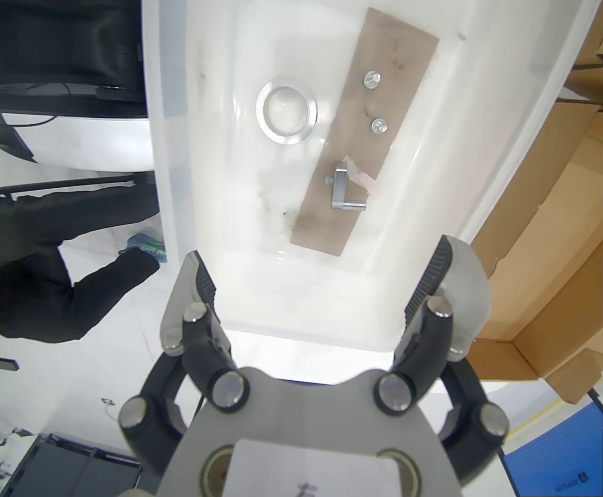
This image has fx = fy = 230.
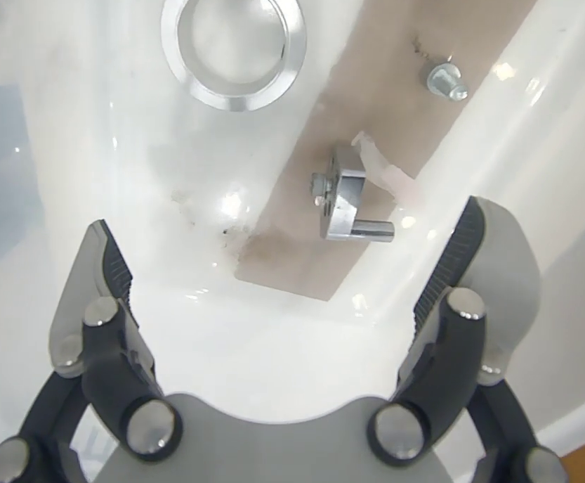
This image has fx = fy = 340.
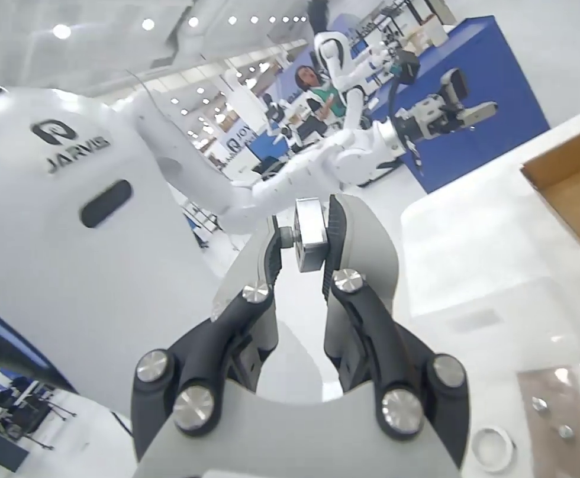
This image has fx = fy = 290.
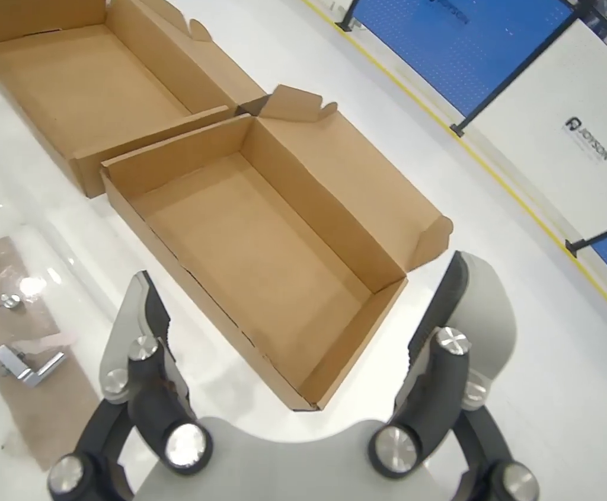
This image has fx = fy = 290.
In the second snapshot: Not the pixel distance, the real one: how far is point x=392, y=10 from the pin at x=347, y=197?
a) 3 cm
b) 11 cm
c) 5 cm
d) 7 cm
d)
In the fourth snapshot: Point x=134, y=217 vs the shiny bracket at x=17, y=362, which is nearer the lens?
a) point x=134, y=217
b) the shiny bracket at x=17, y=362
b)
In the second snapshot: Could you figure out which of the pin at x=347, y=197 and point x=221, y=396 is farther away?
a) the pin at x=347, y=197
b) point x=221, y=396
b)
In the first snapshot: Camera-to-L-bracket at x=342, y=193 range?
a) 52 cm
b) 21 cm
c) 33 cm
b)
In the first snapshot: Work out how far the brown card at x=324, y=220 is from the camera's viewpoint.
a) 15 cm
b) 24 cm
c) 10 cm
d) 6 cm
b)
